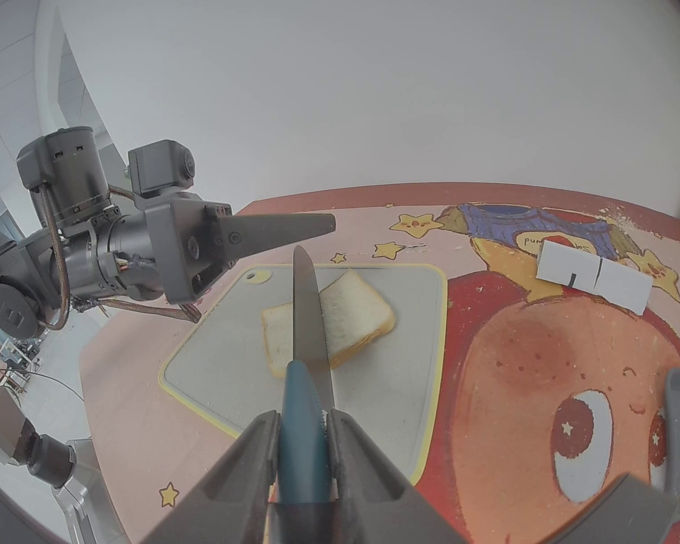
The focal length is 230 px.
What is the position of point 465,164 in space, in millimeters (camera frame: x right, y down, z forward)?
(211, -180, 355)

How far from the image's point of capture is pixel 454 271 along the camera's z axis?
8.50 inches

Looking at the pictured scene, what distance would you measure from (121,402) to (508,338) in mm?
378

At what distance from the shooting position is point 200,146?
22.79 inches

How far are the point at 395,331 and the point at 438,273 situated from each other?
0.076 meters

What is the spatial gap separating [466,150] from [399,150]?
0.370 feet

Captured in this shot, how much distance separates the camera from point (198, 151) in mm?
593

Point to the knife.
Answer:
(312,299)

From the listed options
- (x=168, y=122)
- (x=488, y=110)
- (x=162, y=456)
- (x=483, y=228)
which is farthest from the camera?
(x=168, y=122)

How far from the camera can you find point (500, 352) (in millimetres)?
142

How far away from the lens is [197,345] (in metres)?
0.213

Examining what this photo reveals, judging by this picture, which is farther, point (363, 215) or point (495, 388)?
point (363, 215)

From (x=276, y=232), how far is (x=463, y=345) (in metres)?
0.148

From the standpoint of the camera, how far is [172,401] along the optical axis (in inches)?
6.38

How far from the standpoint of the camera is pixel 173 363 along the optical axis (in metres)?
0.198

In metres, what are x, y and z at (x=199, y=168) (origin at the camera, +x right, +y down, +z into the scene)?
(-0.439, -0.345, 0.638)

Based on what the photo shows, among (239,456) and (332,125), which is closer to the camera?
(239,456)

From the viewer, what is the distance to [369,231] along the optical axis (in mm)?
312
